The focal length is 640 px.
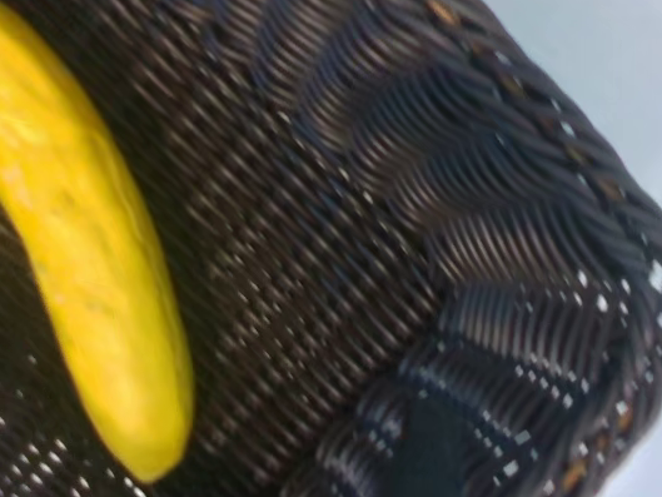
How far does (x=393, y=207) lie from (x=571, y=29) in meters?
0.12

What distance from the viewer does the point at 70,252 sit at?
0.21 metres

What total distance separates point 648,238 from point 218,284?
0.15 meters

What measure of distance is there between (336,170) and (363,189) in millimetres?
13

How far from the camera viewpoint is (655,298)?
6.65 inches

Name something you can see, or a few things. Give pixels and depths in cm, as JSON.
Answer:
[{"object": "banana", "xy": [91, 273], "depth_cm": 20.9}]

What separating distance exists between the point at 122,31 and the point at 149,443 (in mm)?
147

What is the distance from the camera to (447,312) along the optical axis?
24.7cm

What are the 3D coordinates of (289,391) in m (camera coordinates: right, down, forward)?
(-0.016, 0.057, 0.257)

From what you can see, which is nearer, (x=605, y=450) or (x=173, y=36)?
(x=605, y=450)

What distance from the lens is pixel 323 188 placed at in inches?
9.75

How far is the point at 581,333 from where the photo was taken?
0.616 feet

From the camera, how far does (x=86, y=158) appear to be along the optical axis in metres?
0.21

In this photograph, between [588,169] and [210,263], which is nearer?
[588,169]

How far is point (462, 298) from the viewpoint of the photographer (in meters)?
0.24

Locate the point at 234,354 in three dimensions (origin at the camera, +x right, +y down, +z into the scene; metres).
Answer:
(-0.038, 0.042, 0.255)

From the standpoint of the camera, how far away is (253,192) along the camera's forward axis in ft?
0.81
